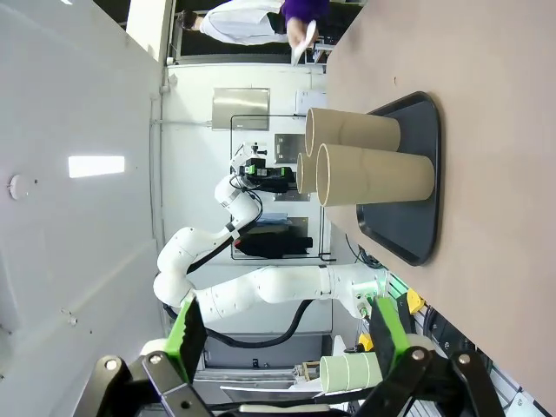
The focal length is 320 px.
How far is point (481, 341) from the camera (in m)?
0.289
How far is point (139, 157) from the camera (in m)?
3.495
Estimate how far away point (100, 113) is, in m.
2.492
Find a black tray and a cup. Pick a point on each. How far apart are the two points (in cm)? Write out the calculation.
Black tray: pixel (404, 226), depth ≈ 50.2 cm
Cup: pixel (327, 126), depth ≈ 48.5 cm
Offset across the image ≈ 20.8 cm
Depth offset = 50.2 - 48.5 = 1.7 cm
Distance = sqrt(offset across the image^2 + depth offset^2) = sqrt(20.8^2 + 1.7^2) = 20.9 cm
